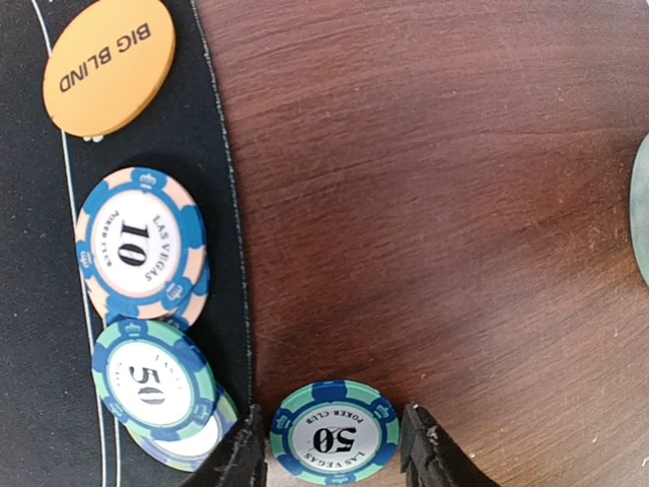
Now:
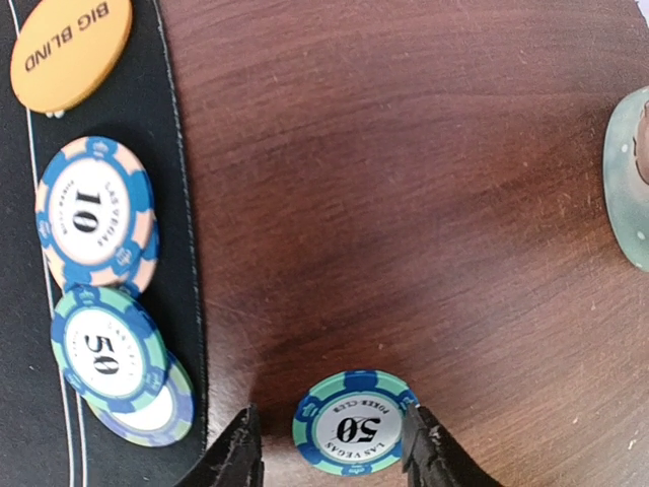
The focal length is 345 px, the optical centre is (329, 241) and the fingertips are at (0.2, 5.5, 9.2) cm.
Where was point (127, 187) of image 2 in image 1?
[177, 221]
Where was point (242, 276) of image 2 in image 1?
[294, 311]
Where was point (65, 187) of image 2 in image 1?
[109, 218]
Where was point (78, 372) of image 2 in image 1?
[120, 401]
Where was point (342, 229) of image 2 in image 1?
[392, 266]
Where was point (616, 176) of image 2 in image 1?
[641, 209]
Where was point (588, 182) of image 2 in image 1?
[616, 215]
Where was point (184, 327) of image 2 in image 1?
[233, 359]
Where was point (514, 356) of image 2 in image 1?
[543, 382]
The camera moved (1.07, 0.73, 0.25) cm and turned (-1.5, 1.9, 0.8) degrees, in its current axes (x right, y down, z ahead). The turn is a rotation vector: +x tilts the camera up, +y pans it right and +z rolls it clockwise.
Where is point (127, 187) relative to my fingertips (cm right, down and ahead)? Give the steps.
In image 1: (177, 221)
Lens distortion: too large to triangulate
Depth ≈ 7.5 cm
Right of the camera ≈ -5.1 cm
Down from the camera ≈ -1.3 cm
From the fingertips = (right, down, depth) - fingertips = (-5.1, -1.3, 7.5) - (0.2, 5.5, 9.2) = (-5.3, -6.8, -1.7) cm
Between the fingers? no
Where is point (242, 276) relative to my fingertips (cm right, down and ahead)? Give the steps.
In image 1: (294, 311)
Lens distortion: small
With the camera's turn undone = (294, 311) rotated by (1.5, -1.9, -0.8) degrees = (284, 302)
Parallax in x = 284 - 242 = 42 px
Pixels from centre = 284 - 329 = -45 px
Depth = (focal length * move right - pixels from centre * move ahead) / parallax = (345 * 1.07 - (-45) * 0.25) / 42 = (369.15 - (-11.25)) / 42 = 380.4 / 42 = 9.1 cm
Right of the camera = (x - centre x) * depth / focal length = (242 - 329) * 9.1 / 345 = -2.3 cm
Down from the camera = (y - centre y) * depth / focal length = (276 - 241) * 9.1 / 345 = 0.9 cm
From the fingertips = (right, down, depth) - fingertips = (-2.3, 0.9, 9.1) - (0.2, 5.5, 9.2) = (-2.5, -4.6, -0.1) cm
Between the fingers? no
